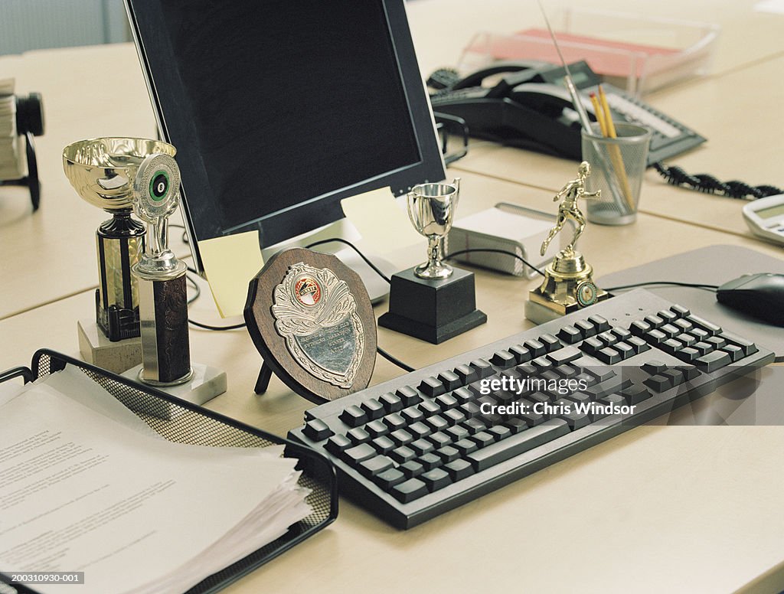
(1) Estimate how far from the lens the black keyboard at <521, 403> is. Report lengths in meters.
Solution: 1.298 meters
